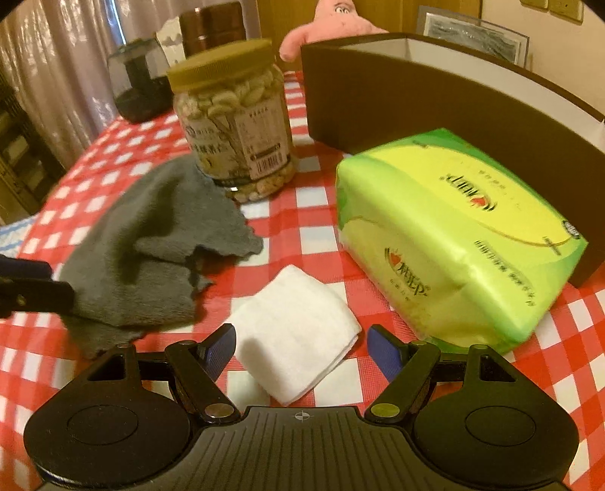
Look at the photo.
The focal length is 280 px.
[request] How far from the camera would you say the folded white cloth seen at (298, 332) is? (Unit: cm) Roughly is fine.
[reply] ~17 centimetres
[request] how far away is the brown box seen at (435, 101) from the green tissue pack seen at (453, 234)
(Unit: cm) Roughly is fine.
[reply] ~14 centimetres
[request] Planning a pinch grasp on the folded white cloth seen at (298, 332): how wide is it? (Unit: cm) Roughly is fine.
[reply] ~8 centimetres
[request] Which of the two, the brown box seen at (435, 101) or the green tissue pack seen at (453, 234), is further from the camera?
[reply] the brown box
